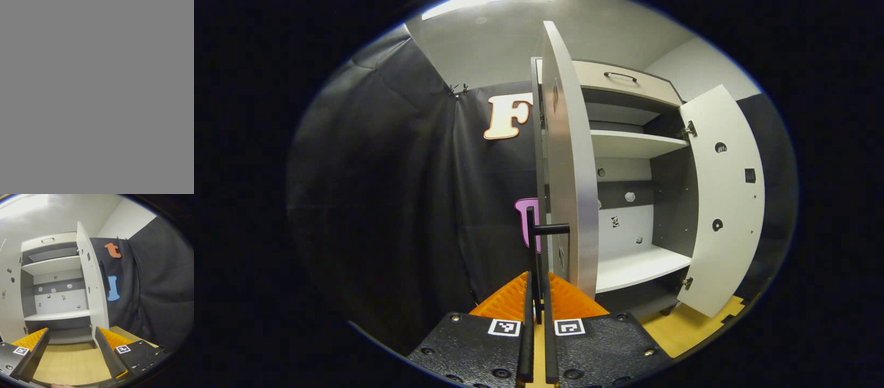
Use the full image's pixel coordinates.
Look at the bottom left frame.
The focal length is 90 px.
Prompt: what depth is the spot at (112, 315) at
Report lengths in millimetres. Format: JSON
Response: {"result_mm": 969}

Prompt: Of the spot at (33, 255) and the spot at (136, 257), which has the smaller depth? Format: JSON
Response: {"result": "spot at (33, 255)"}

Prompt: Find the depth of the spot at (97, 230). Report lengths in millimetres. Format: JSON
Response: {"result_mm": 1931}

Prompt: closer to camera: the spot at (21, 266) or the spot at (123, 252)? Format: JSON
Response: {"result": "spot at (21, 266)"}

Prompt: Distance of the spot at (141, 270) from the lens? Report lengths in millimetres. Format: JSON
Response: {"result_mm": 988}

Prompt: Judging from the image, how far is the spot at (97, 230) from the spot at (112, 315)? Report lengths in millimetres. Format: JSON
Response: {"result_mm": 2470}

